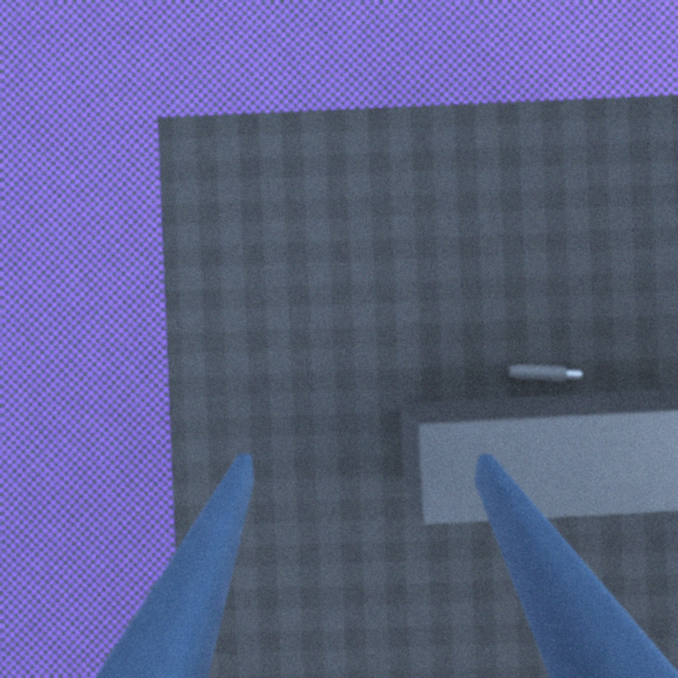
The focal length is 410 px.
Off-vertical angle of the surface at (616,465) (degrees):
90
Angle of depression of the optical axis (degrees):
90
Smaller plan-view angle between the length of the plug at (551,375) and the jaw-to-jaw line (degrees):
2
